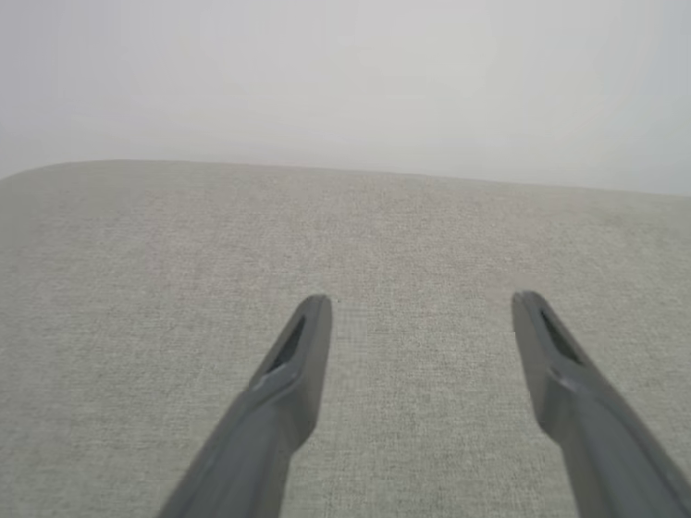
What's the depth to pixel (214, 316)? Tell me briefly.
Maybe 0.272 meters.
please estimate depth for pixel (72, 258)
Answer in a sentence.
It's about 0.328 meters away.
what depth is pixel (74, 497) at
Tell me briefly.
Depth: 0.198 meters.
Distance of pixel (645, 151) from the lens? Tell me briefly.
0.590 meters or so.
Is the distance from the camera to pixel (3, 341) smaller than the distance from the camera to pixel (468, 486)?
No
